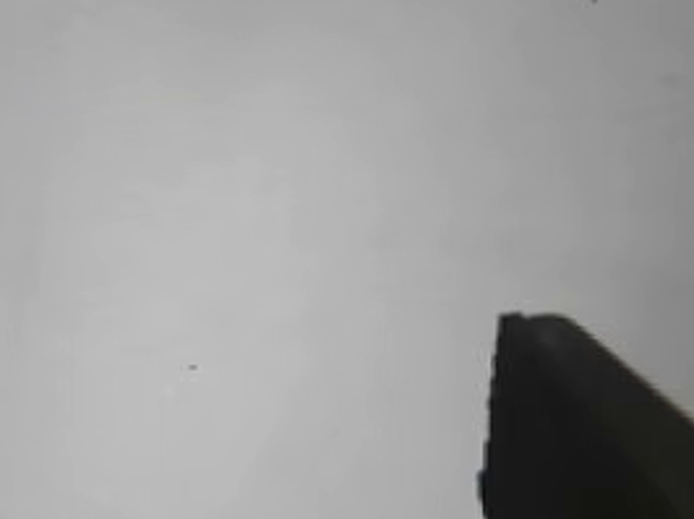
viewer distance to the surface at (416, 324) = 33.7 centimetres
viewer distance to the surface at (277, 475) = 34.9 centimetres
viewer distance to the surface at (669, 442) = 9.7 centimetres
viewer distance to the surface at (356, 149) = 32.5 centimetres
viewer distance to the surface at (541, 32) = 31.7 centimetres
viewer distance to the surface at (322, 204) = 32.9 centimetres
